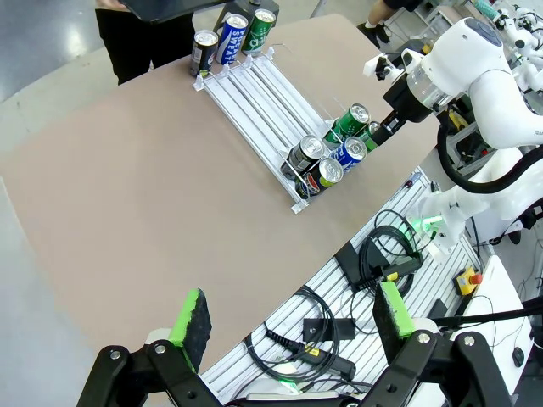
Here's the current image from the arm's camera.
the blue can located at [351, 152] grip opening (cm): 6
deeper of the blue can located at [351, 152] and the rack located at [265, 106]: rack
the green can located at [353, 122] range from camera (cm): 62
